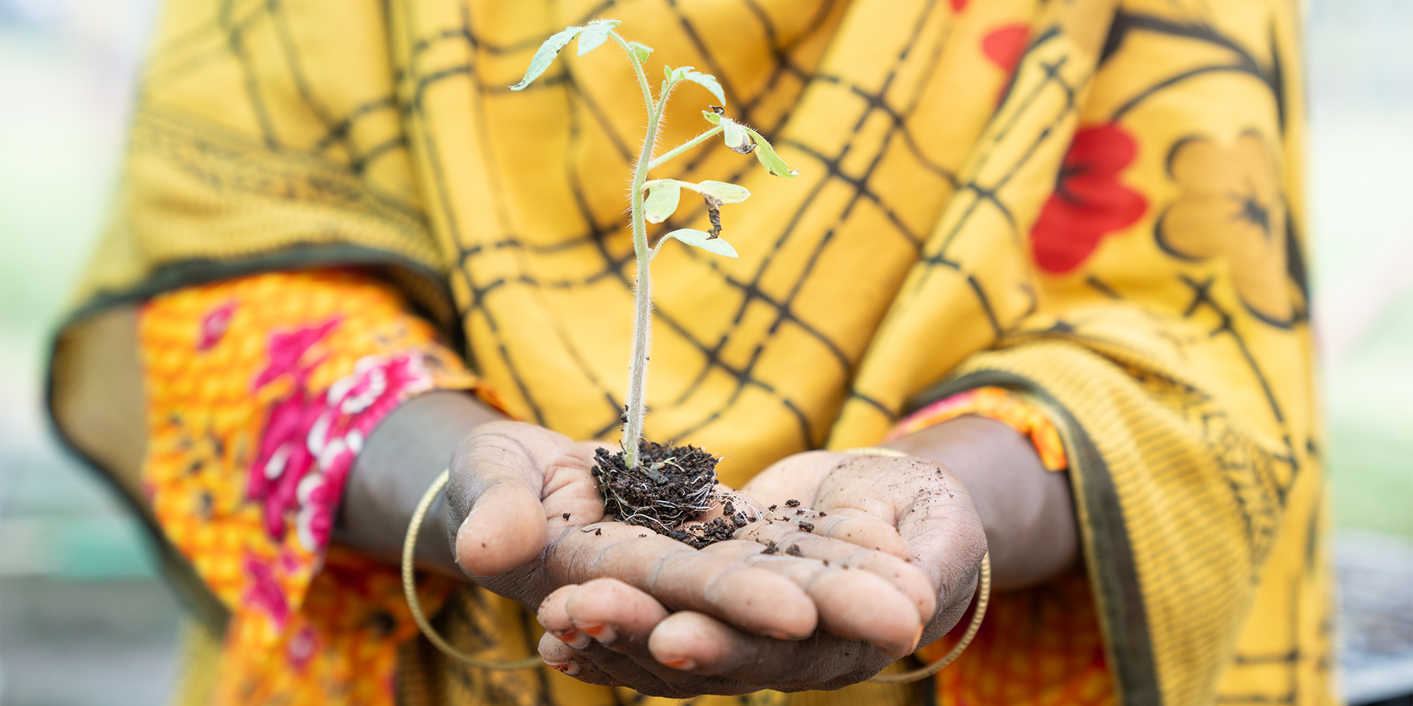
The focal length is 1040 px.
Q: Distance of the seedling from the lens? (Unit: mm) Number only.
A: 332
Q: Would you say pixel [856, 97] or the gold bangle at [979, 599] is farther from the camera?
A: pixel [856, 97]
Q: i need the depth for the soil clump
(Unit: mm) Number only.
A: 318
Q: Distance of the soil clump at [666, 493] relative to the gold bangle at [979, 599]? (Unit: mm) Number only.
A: 105
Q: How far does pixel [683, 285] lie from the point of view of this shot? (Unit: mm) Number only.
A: 452
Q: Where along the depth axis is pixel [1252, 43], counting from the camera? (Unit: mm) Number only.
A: 458
